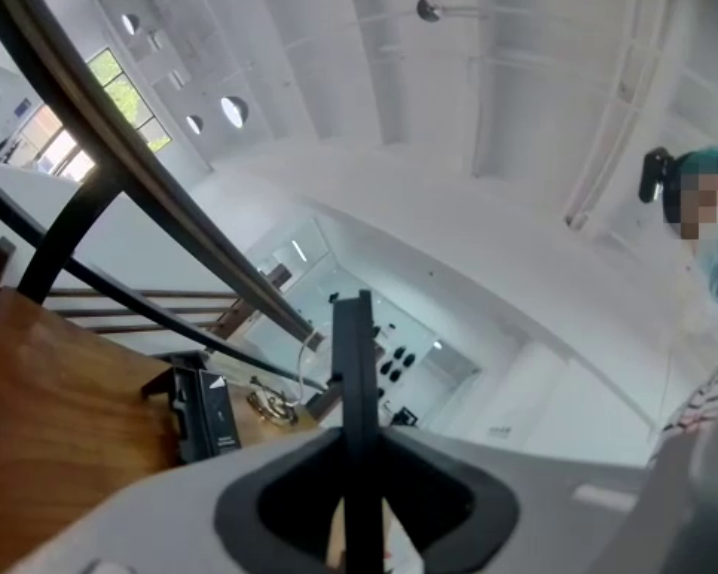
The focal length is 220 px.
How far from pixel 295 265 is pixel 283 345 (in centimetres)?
157.9

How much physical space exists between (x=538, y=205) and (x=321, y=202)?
271.2cm

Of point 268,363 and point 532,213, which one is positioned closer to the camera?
point 268,363

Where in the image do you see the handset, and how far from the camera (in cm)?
[204, 411], 29.2 cm

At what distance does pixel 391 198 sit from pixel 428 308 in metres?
2.00

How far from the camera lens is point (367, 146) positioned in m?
3.61

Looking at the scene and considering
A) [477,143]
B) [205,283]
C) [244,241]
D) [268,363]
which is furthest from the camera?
[244,241]

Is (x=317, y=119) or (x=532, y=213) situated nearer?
(x=532, y=213)

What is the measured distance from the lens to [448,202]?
2.46 meters

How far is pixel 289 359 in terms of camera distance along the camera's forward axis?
12.136 feet

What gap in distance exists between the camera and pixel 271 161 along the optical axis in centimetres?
409.7

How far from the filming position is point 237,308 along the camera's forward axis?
2278 millimetres

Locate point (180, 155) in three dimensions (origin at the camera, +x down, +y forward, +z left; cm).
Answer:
(-314.4, 401.0, 397.2)

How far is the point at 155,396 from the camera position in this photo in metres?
0.29

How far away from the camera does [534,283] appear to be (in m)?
1.71

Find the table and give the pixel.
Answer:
(46, 418)

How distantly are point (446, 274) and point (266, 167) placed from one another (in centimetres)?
391.5

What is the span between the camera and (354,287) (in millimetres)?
4468

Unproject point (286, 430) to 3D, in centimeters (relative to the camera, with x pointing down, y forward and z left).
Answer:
(45.1, 60.0, 23.2)
